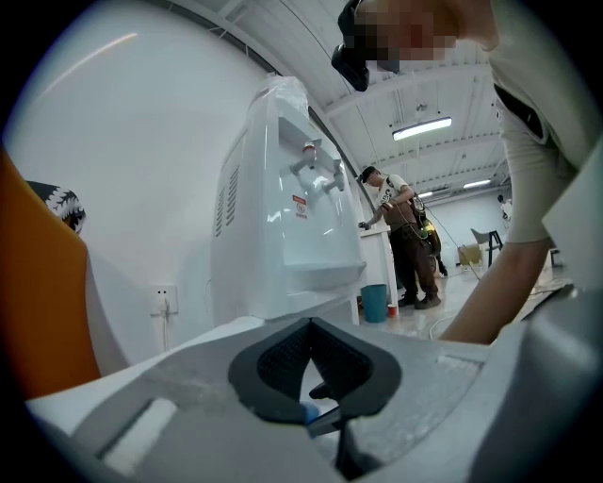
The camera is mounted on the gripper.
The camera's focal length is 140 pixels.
From the lens, the spot at (342, 175) is about 32.0 cm away.
Of the spot at (327, 289) and the spot at (335, 135), the one sitting further away is the spot at (335, 135).
The additional distance from the camera to the spot at (305, 164), beyond the spot at (268, 134), is 6.3 cm.
The image puts the spot at (220, 166) at a depth of 52.4 cm.
In this image, the depth of the spot at (362, 186) is roughly 348.4 cm.
The distance of the spot at (305, 164) from the spot at (342, 175) is about 11.5 cm.
